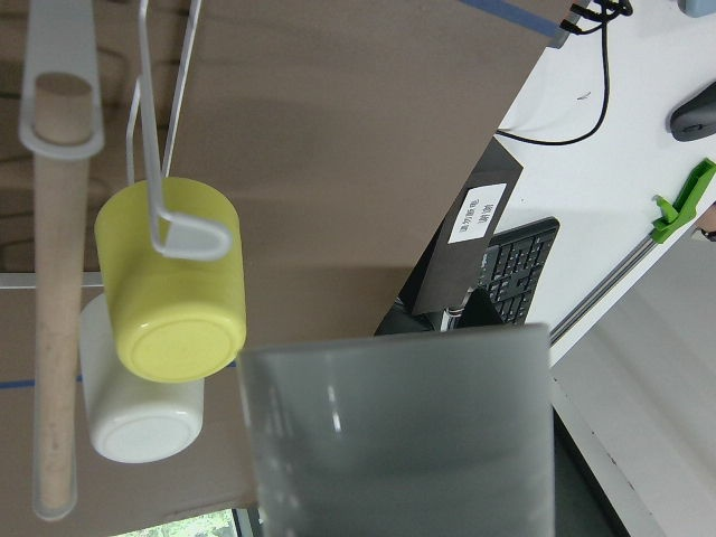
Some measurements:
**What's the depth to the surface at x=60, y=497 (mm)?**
259 mm

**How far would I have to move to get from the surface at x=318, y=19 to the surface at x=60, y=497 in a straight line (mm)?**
300 mm

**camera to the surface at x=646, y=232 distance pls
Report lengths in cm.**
91.0 cm

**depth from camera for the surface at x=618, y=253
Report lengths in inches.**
36.4 in

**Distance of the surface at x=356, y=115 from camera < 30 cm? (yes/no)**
no

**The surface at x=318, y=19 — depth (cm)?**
31.7 cm

